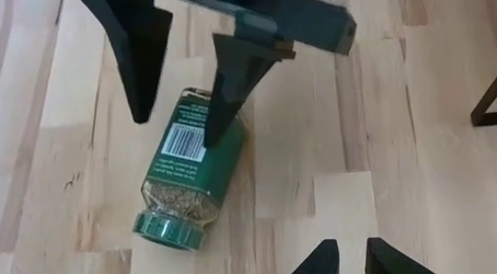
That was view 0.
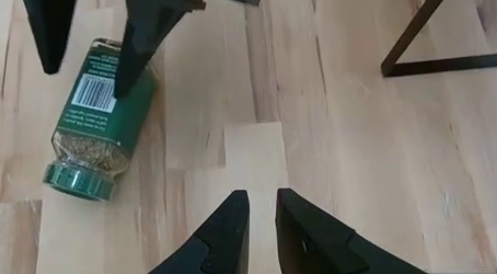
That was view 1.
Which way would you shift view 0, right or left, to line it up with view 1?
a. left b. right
a
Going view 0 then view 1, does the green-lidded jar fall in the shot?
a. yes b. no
b
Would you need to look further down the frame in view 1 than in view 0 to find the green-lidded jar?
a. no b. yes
a
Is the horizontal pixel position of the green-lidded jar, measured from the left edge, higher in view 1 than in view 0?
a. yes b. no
b
